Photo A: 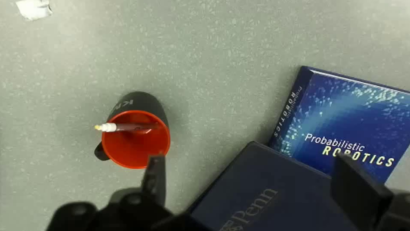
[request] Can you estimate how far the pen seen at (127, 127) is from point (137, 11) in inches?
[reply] 6.0
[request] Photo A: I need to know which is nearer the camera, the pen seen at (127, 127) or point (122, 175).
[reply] pen seen at (127, 127)
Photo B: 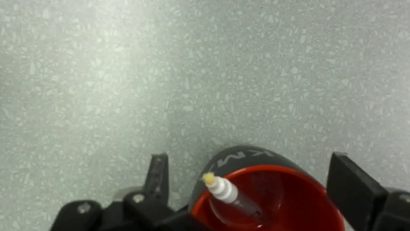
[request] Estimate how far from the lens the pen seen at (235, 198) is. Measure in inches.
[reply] 6.4
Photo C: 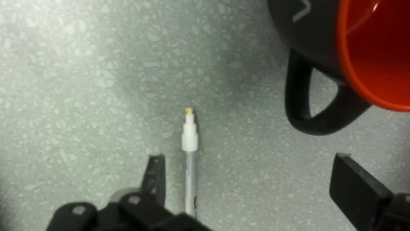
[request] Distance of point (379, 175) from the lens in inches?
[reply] 10.8
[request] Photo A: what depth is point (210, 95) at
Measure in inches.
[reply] 19.0
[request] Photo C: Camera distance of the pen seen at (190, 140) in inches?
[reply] 8.3
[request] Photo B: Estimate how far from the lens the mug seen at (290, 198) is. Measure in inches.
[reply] 8.9
